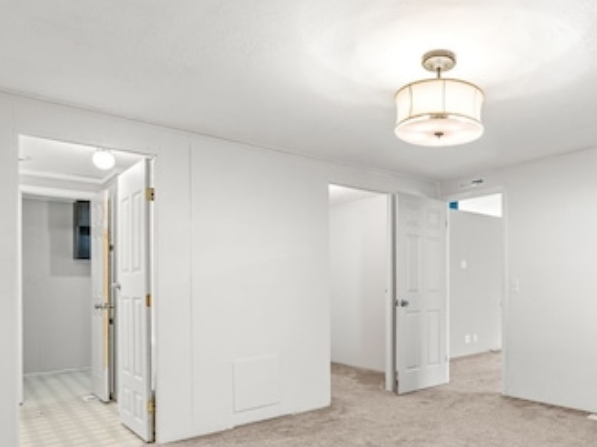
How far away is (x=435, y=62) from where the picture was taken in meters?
2.62

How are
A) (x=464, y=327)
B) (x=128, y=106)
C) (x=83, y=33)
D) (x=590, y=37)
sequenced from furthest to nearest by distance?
(x=464, y=327) → (x=128, y=106) → (x=83, y=33) → (x=590, y=37)

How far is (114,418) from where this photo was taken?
15.4 ft

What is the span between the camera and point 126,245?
456 cm

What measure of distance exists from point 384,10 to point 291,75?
0.90 metres

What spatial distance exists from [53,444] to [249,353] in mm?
1577

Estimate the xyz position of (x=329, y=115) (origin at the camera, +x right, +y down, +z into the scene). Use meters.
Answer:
(0.27, -0.77, 3.70)

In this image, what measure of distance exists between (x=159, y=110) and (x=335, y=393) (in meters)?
3.28

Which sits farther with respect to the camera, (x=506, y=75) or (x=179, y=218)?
(x=179, y=218)

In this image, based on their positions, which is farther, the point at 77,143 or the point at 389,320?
the point at 389,320

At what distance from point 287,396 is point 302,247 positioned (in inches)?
55.2

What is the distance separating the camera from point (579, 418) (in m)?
3.66

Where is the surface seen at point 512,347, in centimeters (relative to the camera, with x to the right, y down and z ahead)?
(224, 129, 459)

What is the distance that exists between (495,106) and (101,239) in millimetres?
4162

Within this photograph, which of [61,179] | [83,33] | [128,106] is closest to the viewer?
[83,33]

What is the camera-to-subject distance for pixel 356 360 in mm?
6862

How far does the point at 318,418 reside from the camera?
13.8 feet

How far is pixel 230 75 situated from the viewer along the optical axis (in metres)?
3.14

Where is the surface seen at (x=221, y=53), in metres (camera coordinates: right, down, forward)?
(-0.36, -0.88, 2.86)

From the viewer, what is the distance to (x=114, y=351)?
5.26 metres

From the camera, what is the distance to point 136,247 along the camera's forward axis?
433cm

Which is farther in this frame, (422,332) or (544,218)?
(422,332)

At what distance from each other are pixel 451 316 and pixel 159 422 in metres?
4.73
